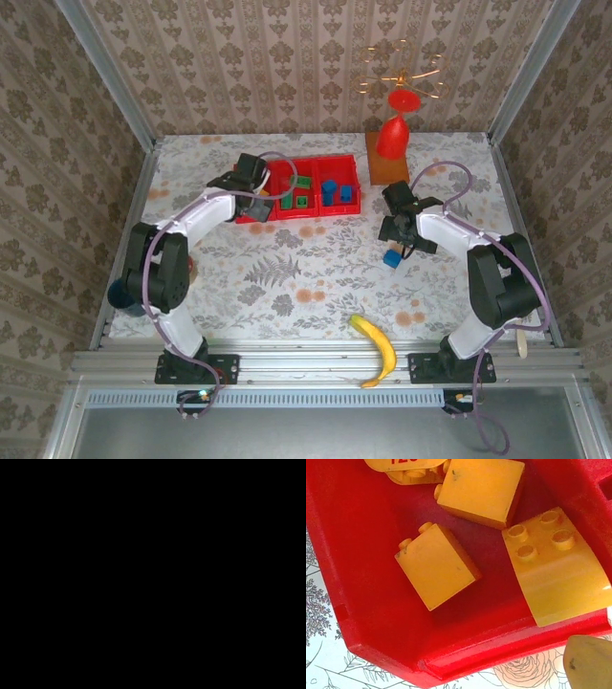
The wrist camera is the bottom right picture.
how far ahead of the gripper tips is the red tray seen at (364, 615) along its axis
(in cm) 3.0 centimeters.
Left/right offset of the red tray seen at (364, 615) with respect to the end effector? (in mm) Left 28 millimeters.
